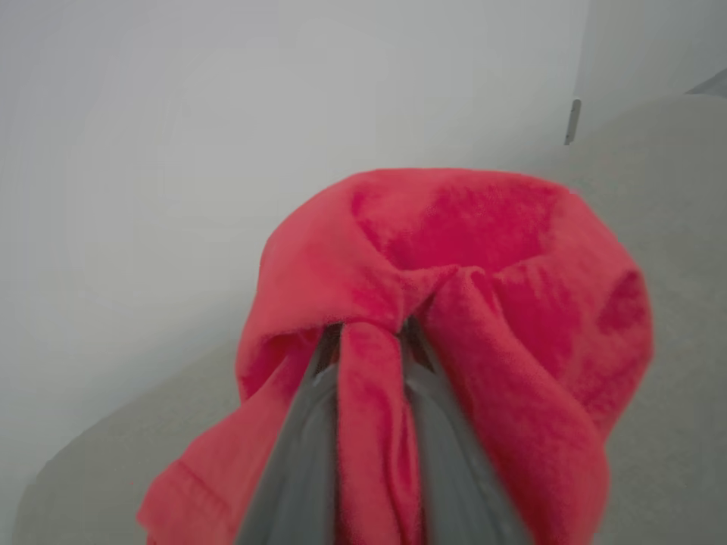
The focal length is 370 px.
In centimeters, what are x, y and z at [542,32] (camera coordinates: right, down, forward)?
(25.8, -34.6, 51.1)

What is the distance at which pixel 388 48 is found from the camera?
43.0 cm

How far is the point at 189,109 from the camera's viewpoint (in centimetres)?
38.1

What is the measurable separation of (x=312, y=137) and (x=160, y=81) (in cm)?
17.0

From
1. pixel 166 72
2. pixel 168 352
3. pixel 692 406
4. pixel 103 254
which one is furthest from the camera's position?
pixel 168 352

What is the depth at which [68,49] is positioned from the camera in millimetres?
309

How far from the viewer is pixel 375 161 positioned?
52.5cm

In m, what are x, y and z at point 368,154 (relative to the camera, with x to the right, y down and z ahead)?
(0.007, -0.165, 0.514)

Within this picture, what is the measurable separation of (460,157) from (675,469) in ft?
1.570

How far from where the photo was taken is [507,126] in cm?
59.8

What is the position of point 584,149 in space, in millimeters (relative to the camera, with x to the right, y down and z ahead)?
(304, -170, 494)

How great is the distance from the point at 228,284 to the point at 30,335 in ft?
0.795

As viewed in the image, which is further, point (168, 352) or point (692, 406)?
point (168, 352)

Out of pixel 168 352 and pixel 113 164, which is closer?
pixel 113 164

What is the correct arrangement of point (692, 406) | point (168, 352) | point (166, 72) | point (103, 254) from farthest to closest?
1. point (168, 352)
2. point (103, 254)
3. point (166, 72)
4. point (692, 406)

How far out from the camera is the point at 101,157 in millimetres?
374

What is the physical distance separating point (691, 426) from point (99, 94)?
574 mm

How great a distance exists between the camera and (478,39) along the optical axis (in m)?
0.474

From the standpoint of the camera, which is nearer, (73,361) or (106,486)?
(106,486)

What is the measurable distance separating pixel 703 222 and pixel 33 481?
2.528ft

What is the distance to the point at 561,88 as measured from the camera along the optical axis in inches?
23.49

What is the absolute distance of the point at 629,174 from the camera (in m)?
0.437

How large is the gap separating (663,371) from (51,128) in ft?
1.901
